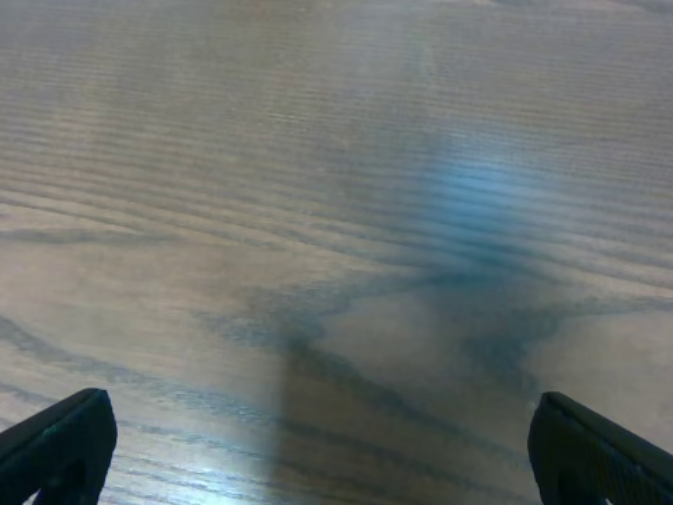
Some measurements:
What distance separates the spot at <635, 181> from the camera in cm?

Approx. 22.7cm.

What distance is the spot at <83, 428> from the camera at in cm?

Approx. 8.3cm.

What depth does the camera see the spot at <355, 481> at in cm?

Approx. 17.7cm.

